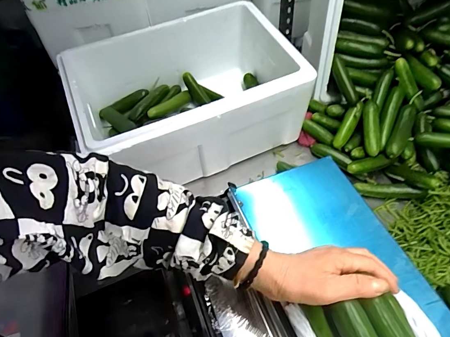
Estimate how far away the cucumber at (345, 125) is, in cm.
69.2
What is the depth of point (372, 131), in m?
0.653
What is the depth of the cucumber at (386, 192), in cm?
64.9
